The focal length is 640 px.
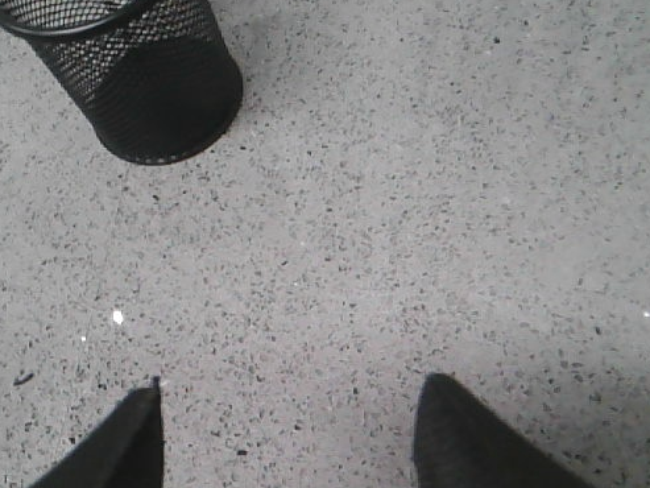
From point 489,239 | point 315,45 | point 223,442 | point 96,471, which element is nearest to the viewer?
point 96,471

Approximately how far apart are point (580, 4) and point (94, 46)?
0.742ft

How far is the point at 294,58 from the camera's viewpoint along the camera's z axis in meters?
0.334

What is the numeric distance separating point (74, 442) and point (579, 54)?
0.281 metres

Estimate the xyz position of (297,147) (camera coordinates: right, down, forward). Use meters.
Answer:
(-0.013, -0.046, 0.309)

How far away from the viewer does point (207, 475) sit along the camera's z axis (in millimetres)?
248

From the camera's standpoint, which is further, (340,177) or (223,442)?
(340,177)

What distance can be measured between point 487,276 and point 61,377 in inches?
7.31

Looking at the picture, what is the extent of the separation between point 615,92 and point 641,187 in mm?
49

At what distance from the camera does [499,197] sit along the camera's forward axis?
0.925ft

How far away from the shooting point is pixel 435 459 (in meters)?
0.102

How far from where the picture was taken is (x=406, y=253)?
277 millimetres

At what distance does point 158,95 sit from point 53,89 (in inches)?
4.14

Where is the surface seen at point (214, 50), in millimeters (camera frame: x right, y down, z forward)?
(-50, -88, 293)

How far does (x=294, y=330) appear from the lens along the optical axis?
26.9 centimetres

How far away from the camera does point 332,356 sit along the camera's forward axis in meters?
0.262

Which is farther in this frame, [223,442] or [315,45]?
[315,45]

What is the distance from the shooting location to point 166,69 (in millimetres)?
271

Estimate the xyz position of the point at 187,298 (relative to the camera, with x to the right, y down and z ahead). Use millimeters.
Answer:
(-61, 24, 283)

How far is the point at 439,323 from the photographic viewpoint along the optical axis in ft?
0.857

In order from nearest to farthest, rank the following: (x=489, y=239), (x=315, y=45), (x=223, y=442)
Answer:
(x=223, y=442), (x=489, y=239), (x=315, y=45)

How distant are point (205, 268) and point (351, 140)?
0.300ft

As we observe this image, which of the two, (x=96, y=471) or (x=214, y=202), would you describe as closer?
(x=96, y=471)
